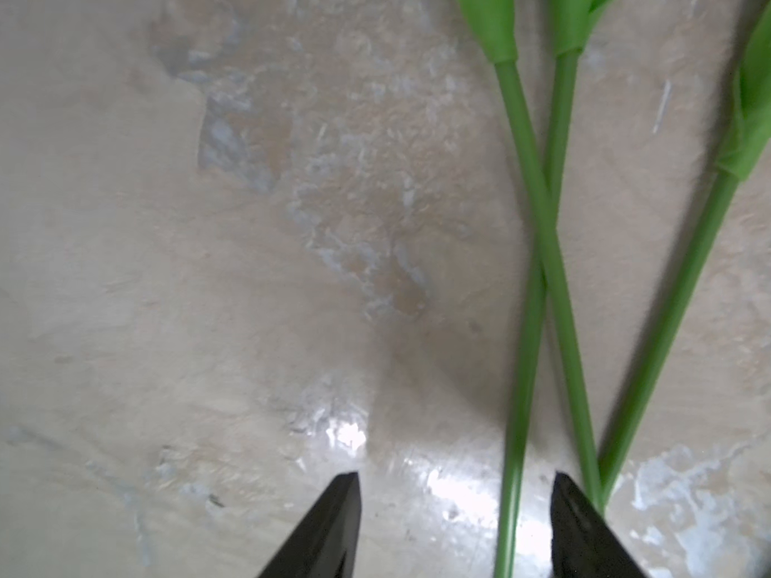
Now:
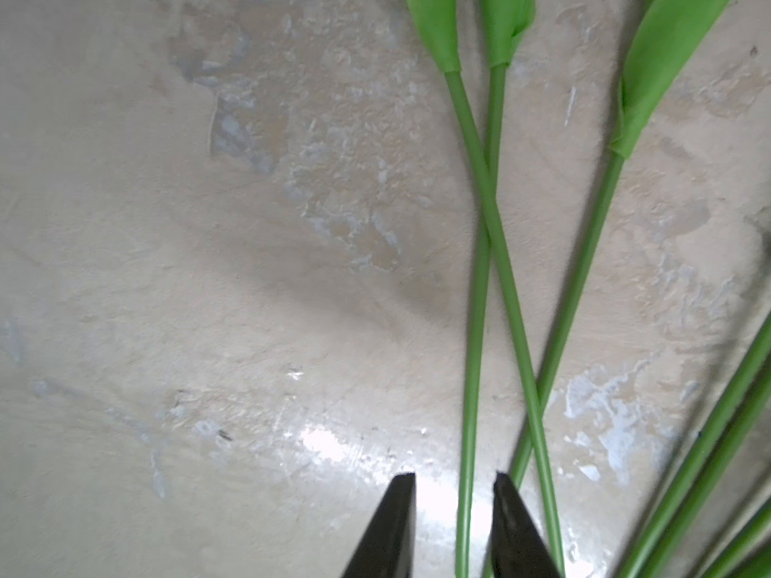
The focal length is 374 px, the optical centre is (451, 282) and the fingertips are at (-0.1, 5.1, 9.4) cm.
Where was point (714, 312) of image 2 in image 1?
out of view
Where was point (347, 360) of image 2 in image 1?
[360, 423]
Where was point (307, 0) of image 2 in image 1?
out of view
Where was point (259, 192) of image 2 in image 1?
[256, 215]
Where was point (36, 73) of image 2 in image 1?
out of view
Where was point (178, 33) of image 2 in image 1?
[160, 16]
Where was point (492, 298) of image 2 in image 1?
[544, 355]
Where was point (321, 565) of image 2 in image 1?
out of view
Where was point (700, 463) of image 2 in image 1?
out of view
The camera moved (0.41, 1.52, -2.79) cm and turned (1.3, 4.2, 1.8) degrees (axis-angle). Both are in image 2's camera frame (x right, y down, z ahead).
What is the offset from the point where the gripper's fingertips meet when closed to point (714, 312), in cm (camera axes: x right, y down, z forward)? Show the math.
Same point in image 1: out of view, so can't triangulate
Depth ≈ 13.5 cm
Right of the camera = (x - centre x) × depth / focal length = (714 - 451) × 13.5 / 374 = 9.5 cm
Down from the camera = (y - centre y) × depth / focal length = (312 - 282) × 13.5 / 374 = 1.1 cm
From the fingertips = (right, down, depth) - fingertips = (9.5, 1.1, 13.5) - (-0.1, 5.1, 9.4) = (9.6, -4.0, 4.1) cm
Between the fingers? no
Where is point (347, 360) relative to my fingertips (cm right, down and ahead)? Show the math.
Same point in image 1: (360, 423)
Lens distortion: small
With the camera's turn undone = (360, 423) rotated by (-1.3, -4.2, -1.8) degrees = (334, 439)
Shift in y = 439 - 360 = 79 px
Pixels from centre = 439 - 282 = 157 px
Depth = (focal length × move down - pixels from centre × move ahead) / shift = (374 × 1.52 - 157 × (-2.79)) / 79 = (568.48 - (-438.03)) / 79 = 1006.51 / 79 = 12.7 cm
Right of the camera ≈ -3.5 cm
Down from the camera ≈ 2.5 cm
From the fingertips = (right, down, depth) - fingertips = (-3.5, 2.5, 12.7) - (-0.1, 5.1, 9.4) = (-3.4, -2.6, 3.3) cm
Between the fingers? no
